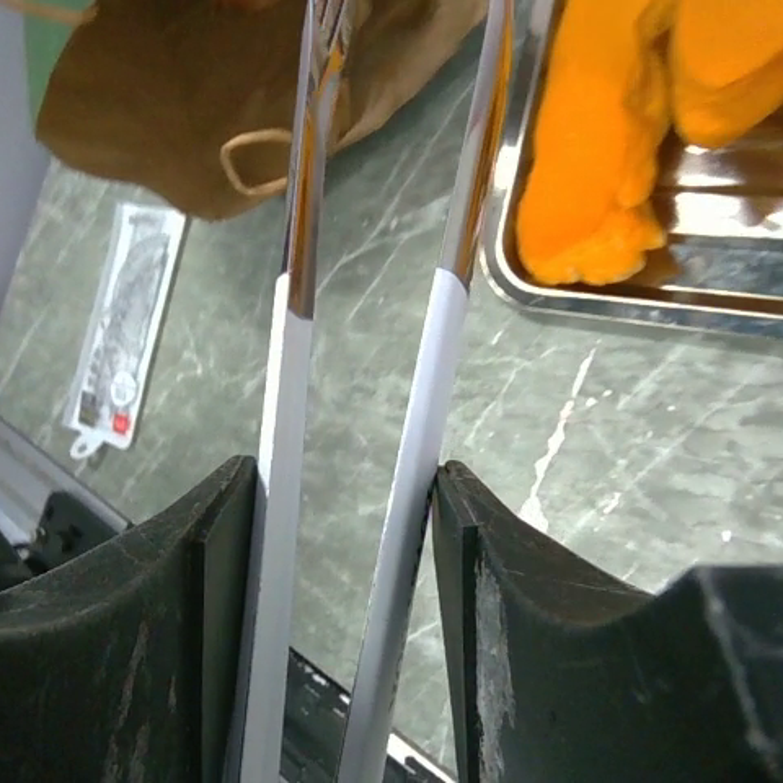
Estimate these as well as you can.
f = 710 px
To get the bag at (167,110) to the silver metal tray at (744,278), which way does it have to go in the frame: down or up? down
In this image, would the bag at (167,110) be right or left of the silver metal tray at (744,278)? left
